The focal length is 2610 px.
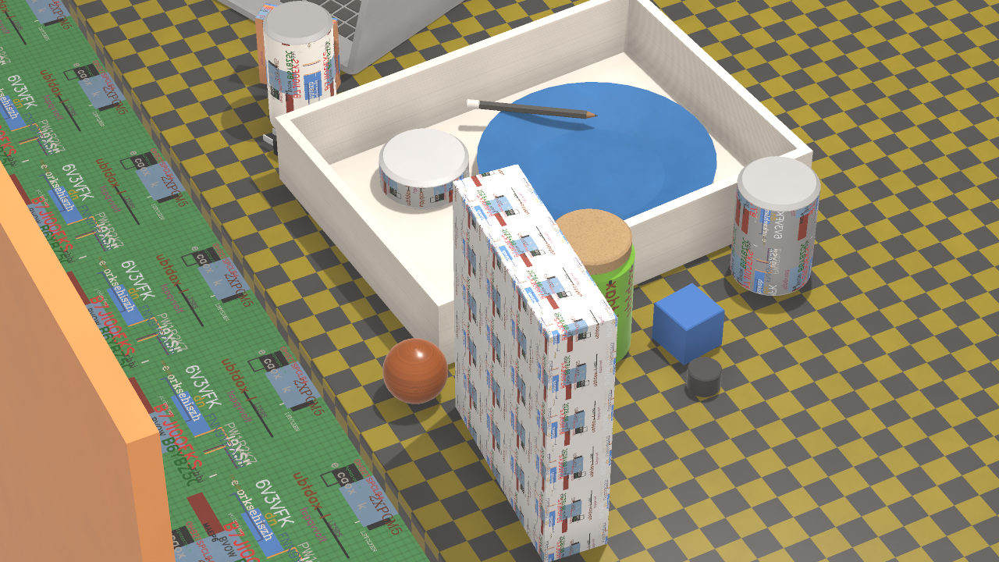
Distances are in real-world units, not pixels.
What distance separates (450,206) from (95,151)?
1.596 metres

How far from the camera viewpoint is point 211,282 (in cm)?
372.5

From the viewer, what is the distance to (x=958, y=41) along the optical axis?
264.2 cm

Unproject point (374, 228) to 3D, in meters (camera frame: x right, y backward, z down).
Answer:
(-0.111, -2.319, -0.047)

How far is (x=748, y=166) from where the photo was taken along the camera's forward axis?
7.640ft

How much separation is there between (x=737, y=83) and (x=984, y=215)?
0.864ft

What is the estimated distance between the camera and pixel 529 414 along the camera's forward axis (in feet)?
6.747

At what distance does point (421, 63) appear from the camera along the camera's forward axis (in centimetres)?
249.3

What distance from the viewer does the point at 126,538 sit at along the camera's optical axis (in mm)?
1569

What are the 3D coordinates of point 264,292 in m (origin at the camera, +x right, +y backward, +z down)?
(-0.213, -2.371, 0.010)

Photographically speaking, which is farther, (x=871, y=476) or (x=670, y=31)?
(x=670, y=31)

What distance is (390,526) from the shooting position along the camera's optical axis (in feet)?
11.106

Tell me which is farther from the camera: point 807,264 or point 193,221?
point 193,221

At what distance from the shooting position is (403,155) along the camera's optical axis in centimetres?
245.0

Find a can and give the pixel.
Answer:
(298, 56)

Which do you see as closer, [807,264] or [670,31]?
[807,264]

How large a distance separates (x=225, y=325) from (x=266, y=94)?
112.1 cm

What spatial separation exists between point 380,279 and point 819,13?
2.007 feet
